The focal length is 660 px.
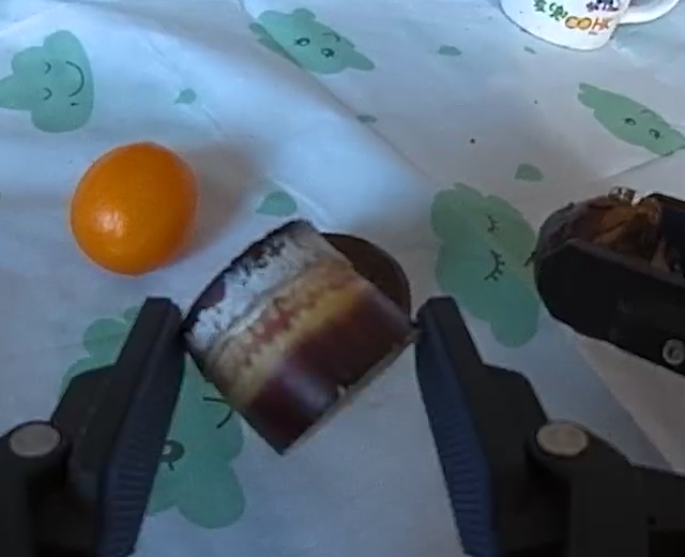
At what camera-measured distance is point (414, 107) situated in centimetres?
27.3

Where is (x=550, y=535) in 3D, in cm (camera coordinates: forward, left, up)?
(7.2, -2.5, -3.2)

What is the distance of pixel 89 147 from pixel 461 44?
0.203m

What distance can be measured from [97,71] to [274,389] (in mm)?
199

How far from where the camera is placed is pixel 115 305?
0.590ft

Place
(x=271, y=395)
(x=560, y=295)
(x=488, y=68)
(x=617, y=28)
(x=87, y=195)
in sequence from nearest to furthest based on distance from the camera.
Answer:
(x=271, y=395)
(x=560, y=295)
(x=87, y=195)
(x=488, y=68)
(x=617, y=28)

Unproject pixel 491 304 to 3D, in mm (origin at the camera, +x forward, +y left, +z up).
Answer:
(199, -46, -9)

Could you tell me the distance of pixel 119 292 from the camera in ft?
0.600

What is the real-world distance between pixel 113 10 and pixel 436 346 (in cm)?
24.3

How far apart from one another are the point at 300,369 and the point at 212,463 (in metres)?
0.065

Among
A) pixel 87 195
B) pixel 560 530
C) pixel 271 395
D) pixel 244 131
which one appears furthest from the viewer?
pixel 244 131

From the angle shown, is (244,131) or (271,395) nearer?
(271,395)

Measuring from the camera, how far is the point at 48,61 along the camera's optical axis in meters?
0.250

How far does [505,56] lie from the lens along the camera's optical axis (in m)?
0.326

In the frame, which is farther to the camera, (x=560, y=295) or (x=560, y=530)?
(x=560, y=295)

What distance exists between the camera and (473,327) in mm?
196

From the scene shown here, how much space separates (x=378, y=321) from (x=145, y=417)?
0.041m

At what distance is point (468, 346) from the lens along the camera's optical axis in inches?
4.15

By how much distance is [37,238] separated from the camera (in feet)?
0.620

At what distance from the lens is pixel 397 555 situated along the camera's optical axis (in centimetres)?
14.8

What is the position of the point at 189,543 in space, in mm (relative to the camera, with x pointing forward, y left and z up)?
(141, 34, -63)

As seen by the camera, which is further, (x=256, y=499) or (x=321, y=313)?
(x=256, y=499)

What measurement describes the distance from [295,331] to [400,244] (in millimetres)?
112
